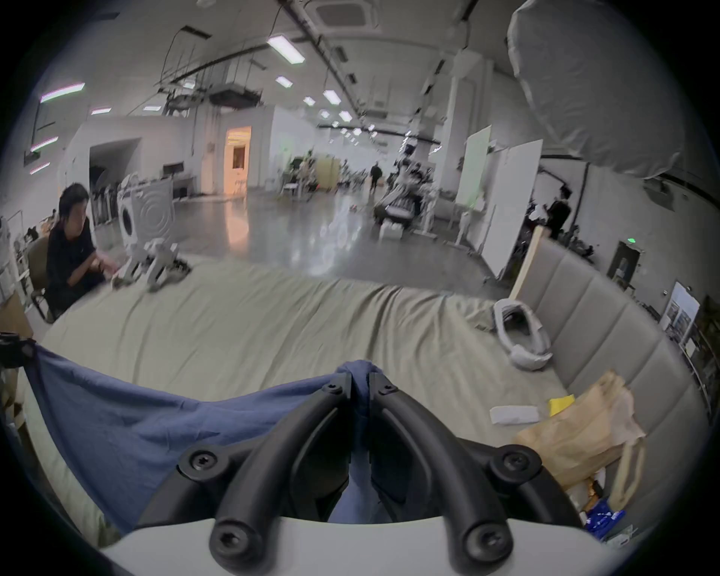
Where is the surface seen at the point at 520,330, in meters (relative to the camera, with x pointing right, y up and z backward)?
(0.567, -0.148, -0.608)

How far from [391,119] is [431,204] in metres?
4.248

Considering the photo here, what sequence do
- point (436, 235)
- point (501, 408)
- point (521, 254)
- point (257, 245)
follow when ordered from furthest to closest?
1. point (436, 235)
2. point (521, 254)
3. point (257, 245)
4. point (501, 408)

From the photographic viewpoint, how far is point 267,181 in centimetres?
560.8

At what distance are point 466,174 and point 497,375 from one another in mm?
3943

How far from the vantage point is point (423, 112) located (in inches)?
192.01

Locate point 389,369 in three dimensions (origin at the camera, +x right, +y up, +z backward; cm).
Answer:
(7.1, -19.4, -48.9)

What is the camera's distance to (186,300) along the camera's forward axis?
0.574 m

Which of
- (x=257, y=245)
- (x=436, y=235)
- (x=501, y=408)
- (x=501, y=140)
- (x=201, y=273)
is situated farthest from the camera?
(x=501, y=140)

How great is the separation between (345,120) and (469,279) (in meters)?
6.372

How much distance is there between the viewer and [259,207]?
4.302 metres

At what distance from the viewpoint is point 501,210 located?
7.794 feet

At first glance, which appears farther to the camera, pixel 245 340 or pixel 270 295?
pixel 270 295

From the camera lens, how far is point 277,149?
17.830 ft

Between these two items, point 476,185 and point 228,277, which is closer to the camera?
point 228,277

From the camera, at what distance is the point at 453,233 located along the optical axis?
4092 millimetres

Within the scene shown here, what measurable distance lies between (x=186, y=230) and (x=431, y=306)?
384.1cm

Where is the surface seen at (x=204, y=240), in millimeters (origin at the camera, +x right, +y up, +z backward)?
(-2162, 668, -2407)

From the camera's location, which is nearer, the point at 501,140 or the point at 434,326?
the point at 434,326

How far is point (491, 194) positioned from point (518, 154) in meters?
0.917

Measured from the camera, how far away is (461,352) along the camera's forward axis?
0.560 m

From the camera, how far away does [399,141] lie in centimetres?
538.7

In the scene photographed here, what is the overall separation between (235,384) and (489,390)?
606 mm
